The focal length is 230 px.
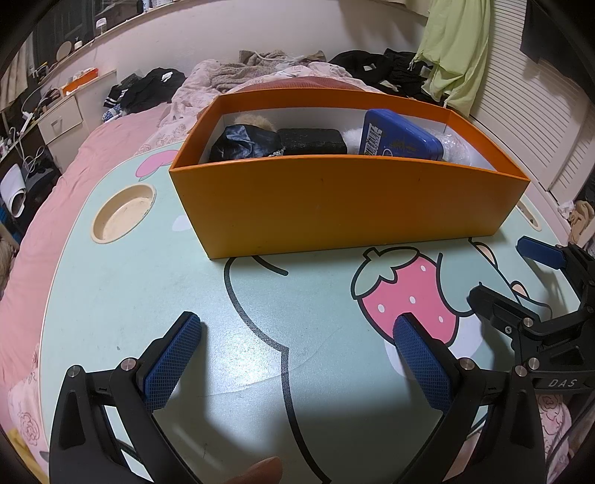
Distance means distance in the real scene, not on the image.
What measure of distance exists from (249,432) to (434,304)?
0.134m

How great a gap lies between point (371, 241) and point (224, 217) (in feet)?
0.315

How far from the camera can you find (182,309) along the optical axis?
0.127 meters

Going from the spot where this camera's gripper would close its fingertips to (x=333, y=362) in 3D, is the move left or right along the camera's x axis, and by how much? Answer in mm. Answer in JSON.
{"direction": "right", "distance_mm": 20}

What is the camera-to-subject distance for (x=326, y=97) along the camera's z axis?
17.7 centimetres

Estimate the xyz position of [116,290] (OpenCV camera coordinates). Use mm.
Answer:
(-134, 30, 132)

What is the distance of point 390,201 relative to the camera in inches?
4.72

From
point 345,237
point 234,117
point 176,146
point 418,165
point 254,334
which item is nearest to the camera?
point 418,165

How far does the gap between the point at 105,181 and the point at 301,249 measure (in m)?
0.266

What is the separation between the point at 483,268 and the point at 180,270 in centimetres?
23.5

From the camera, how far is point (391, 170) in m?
0.101

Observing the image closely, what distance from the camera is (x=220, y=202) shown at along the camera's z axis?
0.358 ft

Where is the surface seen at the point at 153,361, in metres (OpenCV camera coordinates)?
(-0.054, 0.042, 0.067)

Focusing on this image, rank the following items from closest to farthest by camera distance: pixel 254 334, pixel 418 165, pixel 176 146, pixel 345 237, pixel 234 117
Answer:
1. pixel 418 165
2. pixel 254 334
3. pixel 345 237
4. pixel 234 117
5. pixel 176 146

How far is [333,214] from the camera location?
0.125 meters

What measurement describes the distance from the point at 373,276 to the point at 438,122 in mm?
195

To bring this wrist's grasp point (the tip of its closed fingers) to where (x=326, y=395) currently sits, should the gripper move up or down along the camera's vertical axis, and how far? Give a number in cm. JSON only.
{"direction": "down", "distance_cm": 3.9}

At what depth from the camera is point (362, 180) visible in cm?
10.6

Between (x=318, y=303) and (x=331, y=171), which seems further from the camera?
(x=318, y=303)

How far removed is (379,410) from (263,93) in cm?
24.7

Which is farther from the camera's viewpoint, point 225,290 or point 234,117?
point 234,117

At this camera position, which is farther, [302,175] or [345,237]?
[345,237]

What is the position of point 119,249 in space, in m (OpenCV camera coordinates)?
(-0.148, 0.000, 0.153)

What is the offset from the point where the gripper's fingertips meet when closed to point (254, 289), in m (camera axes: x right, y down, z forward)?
(-0.025, -0.011, 0.007)

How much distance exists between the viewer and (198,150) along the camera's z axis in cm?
12.4

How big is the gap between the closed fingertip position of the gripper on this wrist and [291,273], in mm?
24

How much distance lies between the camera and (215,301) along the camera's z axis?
132mm
